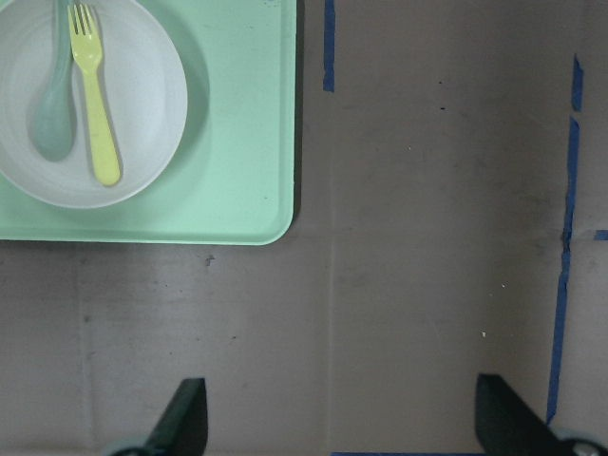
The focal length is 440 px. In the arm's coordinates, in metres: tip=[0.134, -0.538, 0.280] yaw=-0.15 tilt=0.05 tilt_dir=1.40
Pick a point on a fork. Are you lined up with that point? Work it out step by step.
Fork: at (87, 51)
Spot straight below the gripper: (318, 269)
Gap right in the picture ≈ -0.205 m
Gap up in the picture ≈ 0.208 m
Picture right, in the arm's axes = (cos(yaw), sin(yaw)) = (cos(-0.15), sin(-0.15)) = (0.989, -0.149)
Picture up, in the arm's axes = (-sin(yaw), cos(yaw)) = (0.149, 0.989)
Move = gap right * picture right + gap up * picture up = -0.205 * (0.989, -0.149) + 0.208 * (0.149, 0.989) = (-0.172, 0.236) m
Target = tip + move = (0.134, -0.538) + (-0.172, 0.236) = (-0.038, -0.302) m
Distance to move = sqrt((-0.172)^2 + 0.236^2) = 0.292 m
Lined up (within 0.02 m)? 0.292 >= 0.02, so no
